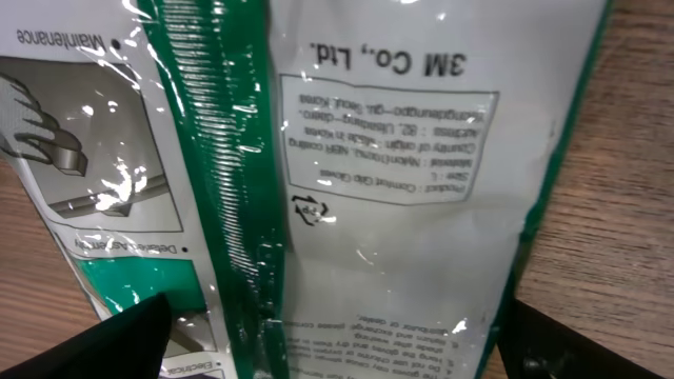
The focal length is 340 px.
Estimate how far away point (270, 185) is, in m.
0.07
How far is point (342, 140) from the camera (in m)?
0.07
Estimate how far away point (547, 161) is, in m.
0.07
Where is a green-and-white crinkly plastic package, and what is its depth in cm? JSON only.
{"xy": [284, 156], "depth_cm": 7.1}
